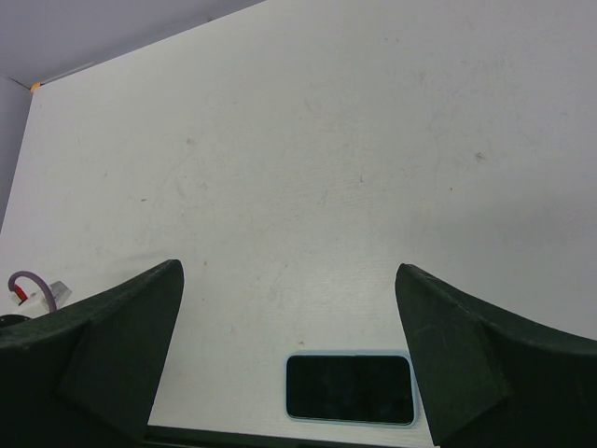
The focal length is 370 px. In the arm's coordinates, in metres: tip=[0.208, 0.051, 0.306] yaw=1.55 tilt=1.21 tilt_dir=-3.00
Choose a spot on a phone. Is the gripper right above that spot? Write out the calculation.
Phone: at (361, 387)
Spot straight below the gripper: (398, 315)
Gap right in the image ≈ -0.046 m
Gap up in the image ≈ -0.079 m
Image right, in the arm's axes = (cos(yaw), sin(yaw)) = (cos(1.55), sin(1.55)) = (0.021, 1.000)
Image up, in the arm's axes = (-sin(yaw), cos(yaw)) = (-1.000, 0.021)
Move = gap right * image right + gap up * image up = -0.046 * (0.021, 1.000) + (-0.079) * (-1.000, 0.021) = (0.078, -0.048) m
Goal = tip + move = (0.208, 0.051) + (0.078, -0.048) = (0.286, 0.003) m
Length of the move = sqrt(0.078^2 + (-0.048)^2) = 0.092 m
Lined up (within 0.02 m)? 0.092 >= 0.02, so no
